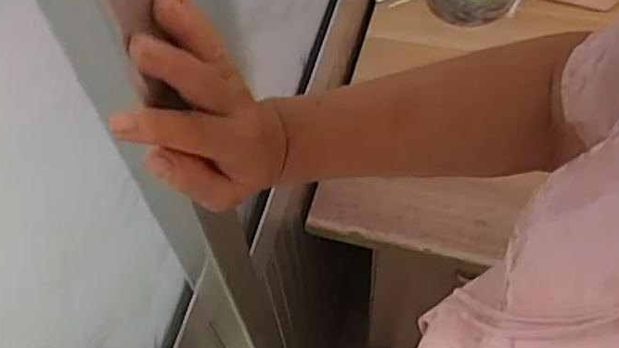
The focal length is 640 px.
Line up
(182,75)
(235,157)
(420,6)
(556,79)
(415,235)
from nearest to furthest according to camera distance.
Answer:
(182,75) < (235,157) < (556,79) < (415,235) < (420,6)

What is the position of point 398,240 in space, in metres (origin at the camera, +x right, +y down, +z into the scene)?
(0.103, 0.079, 0.762)

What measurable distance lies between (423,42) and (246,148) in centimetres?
65.2

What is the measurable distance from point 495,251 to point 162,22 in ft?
1.838

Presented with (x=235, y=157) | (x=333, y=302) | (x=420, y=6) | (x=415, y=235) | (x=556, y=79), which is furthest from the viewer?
(x=333, y=302)

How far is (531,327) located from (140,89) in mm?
214

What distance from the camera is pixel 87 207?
0.369 metres

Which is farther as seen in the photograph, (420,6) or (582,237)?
(420,6)

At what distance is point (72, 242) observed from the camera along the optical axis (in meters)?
0.366

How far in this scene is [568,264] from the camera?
0.310m

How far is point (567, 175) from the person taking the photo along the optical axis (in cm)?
34.0

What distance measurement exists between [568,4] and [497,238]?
0.388 metres

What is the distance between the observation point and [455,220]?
0.773m

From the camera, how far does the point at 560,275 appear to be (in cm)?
30.9

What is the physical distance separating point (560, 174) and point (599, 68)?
3.13 inches

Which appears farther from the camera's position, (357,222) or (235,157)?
(357,222)

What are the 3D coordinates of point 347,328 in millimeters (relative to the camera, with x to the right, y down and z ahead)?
(82, 341, 1424)

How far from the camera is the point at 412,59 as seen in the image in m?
0.920

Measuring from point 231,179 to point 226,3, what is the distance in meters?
0.131

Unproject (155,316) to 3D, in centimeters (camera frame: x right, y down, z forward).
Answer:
(-11.9, 11.0, 48.2)

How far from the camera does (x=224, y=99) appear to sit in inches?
13.18

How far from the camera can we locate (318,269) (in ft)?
4.511

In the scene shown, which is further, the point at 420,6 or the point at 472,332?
the point at 420,6
